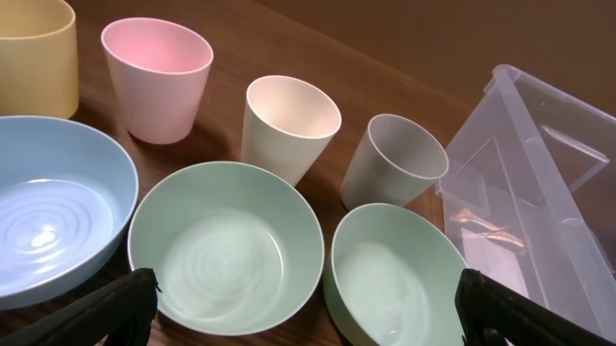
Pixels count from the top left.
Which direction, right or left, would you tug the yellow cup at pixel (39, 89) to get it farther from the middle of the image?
left
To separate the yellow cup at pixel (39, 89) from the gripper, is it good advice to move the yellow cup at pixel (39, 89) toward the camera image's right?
no
